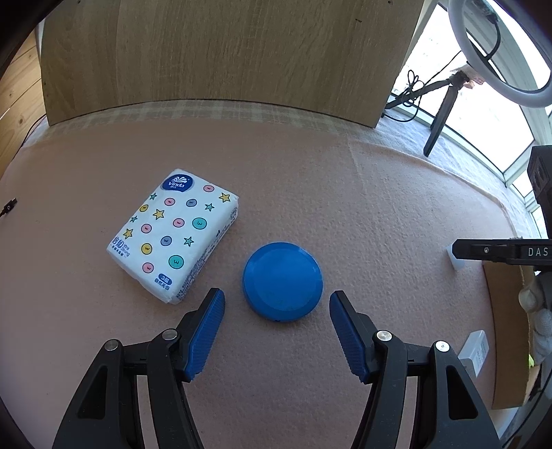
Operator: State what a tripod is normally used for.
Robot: A tripod is normally used to hold a camera, light or similar device steady.
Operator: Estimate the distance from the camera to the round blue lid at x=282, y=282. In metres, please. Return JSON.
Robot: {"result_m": 0.123}
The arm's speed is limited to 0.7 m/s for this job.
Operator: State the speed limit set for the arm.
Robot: 0.7 m/s
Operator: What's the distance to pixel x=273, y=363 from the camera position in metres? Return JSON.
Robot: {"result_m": 0.108}
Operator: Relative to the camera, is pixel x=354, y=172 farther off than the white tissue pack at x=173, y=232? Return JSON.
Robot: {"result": true}
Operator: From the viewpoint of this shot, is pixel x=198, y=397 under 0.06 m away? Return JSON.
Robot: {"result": false}
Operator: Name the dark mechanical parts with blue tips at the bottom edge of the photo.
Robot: Gripper fingers
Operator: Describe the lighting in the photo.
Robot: The scene is lit by bright light, with the strongest glare at the upper right.
